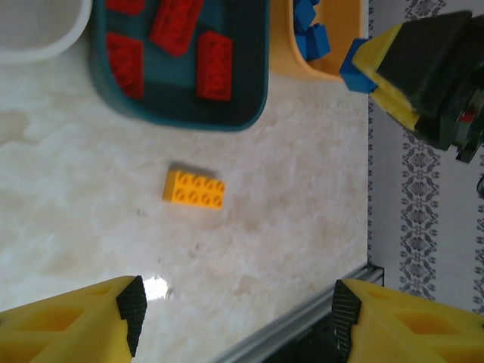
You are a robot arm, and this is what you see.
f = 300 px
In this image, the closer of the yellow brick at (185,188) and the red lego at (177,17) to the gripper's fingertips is the yellow brick.
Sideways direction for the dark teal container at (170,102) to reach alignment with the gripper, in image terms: right.
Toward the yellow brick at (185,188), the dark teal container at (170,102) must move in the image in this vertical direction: down.
